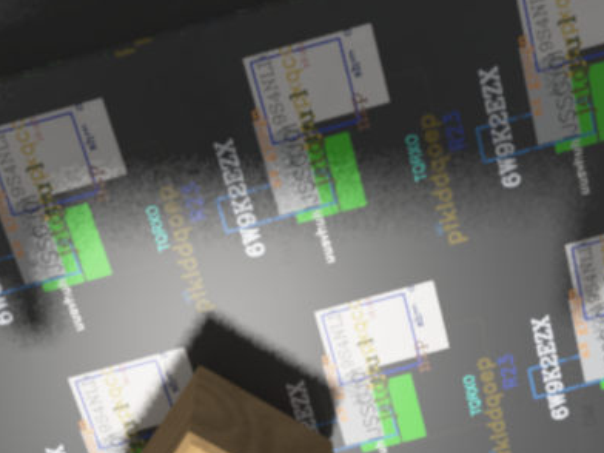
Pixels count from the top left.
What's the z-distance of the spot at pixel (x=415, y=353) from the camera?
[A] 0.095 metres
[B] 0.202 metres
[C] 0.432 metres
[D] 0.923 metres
[B]

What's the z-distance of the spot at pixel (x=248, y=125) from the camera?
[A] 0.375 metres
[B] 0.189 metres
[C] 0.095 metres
[B]

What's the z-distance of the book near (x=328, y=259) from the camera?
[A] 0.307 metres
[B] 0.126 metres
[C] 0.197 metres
[C]

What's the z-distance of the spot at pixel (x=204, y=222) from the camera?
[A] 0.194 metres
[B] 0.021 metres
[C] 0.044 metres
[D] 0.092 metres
[A]

